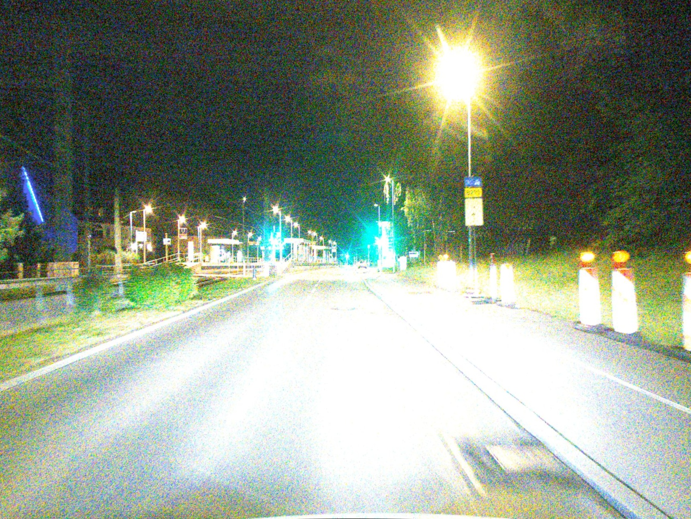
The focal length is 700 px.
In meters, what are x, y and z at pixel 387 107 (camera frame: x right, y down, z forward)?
(2.59, -9.00, 43.24)

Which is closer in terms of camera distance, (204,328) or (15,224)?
(204,328)

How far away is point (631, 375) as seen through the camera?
8.69 metres

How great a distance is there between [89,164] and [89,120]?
3.16 feet

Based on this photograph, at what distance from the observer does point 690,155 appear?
19875 mm

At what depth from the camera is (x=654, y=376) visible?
856 centimetres

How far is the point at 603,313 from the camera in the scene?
14.0 meters

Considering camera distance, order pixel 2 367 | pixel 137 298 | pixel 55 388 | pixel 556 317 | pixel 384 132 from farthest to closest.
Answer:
pixel 384 132
pixel 137 298
pixel 556 317
pixel 2 367
pixel 55 388

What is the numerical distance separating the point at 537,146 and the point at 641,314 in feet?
104

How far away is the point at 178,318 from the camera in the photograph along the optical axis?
54.2ft

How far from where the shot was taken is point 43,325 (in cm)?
1340

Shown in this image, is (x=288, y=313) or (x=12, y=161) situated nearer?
(x=288, y=313)

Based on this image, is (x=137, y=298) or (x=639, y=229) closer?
(x=137, y=298)

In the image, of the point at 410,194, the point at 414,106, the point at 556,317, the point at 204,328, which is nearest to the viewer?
the point at 204,328

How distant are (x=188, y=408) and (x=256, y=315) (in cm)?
1152

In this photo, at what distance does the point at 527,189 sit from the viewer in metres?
42.9

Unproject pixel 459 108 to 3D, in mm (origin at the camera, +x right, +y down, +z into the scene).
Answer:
(6933, -8780, 42421)

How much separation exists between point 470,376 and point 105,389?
4622 mm

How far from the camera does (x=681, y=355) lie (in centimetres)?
970

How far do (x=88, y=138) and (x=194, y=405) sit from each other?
10.1 metres

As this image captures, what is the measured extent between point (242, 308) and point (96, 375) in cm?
1231

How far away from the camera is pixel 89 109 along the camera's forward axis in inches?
619

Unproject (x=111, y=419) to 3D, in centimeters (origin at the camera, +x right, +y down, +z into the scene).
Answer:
(-225, 147, 675)
